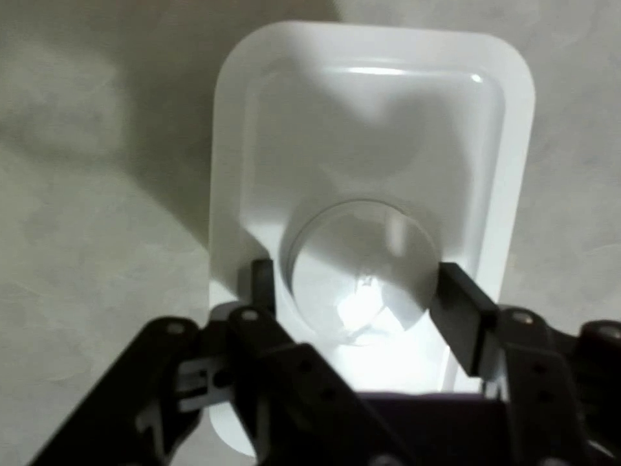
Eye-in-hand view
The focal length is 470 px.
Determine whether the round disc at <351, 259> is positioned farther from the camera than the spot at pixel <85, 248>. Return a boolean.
False
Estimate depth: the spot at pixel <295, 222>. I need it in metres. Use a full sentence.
The range from the camera to the spot at pixel <295, 222> is 0.164m.
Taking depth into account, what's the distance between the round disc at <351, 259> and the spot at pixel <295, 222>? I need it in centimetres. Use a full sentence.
The 3D distance between the round disc at <351, 259> and the spot at pixel <295, 222> comes to 2.3cm.
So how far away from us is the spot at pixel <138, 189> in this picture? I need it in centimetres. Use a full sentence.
From the viewpoint of this photo, the spot at pixel <138, 189> is 31.3cm away.
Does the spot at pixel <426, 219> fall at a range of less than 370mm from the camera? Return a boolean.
True
